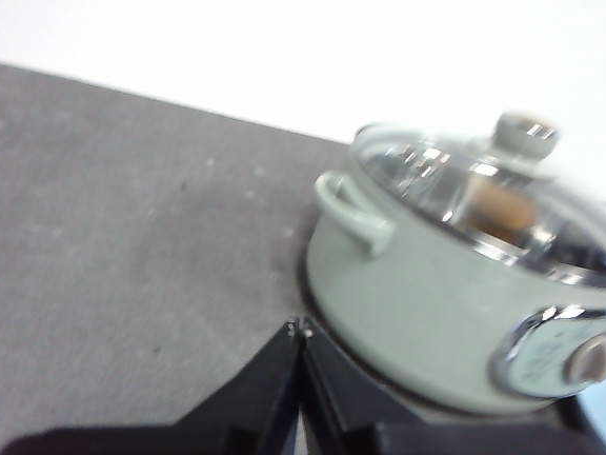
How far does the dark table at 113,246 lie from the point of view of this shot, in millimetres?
408
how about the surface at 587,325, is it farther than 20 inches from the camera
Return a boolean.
False
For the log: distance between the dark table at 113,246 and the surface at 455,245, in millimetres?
281
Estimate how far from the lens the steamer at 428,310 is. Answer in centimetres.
31.0
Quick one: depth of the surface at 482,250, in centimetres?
28.6
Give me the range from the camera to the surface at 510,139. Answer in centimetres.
35.7
